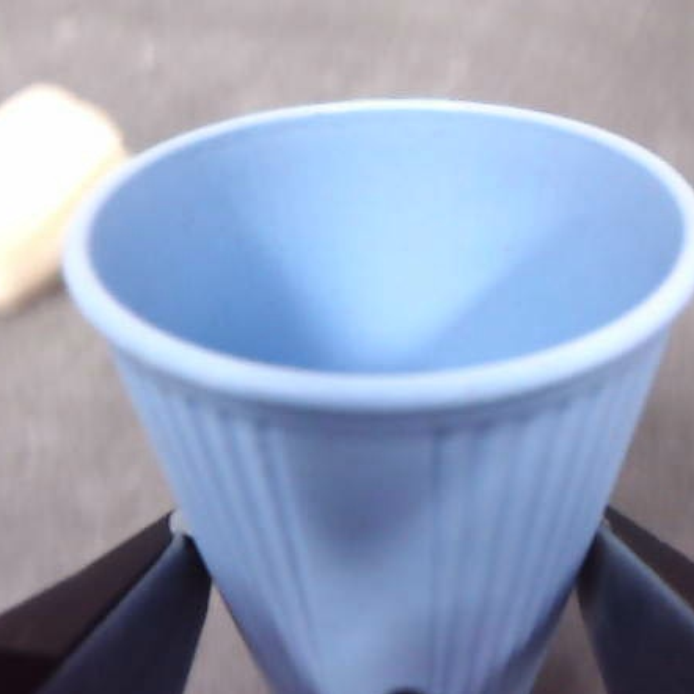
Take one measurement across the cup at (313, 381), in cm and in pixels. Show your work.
Physical size: about 6.8 cm
Endpoints: (66, 278), (605, 503)
Size in pixels = sqrt((605 - 66)^2 + (503 - 278)^2) = 584 px
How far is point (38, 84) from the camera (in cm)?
40.0
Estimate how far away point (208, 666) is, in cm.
17.2
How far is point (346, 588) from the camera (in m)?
0.080
